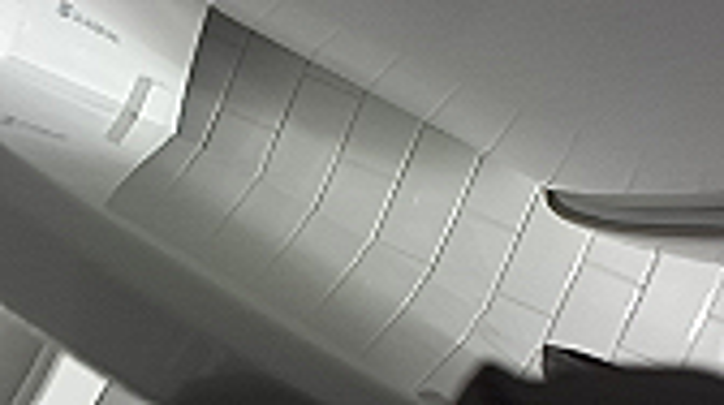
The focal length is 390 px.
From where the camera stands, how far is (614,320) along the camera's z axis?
1.604ft

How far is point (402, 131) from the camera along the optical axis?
0.500 meters

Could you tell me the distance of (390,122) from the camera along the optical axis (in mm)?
500

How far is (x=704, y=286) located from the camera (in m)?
0.471

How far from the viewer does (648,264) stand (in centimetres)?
47.7

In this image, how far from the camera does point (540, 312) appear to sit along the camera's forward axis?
1.640ft

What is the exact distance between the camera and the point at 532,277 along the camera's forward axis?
498 millimetres

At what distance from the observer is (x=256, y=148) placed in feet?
1.920

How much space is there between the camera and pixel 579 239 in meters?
0.484
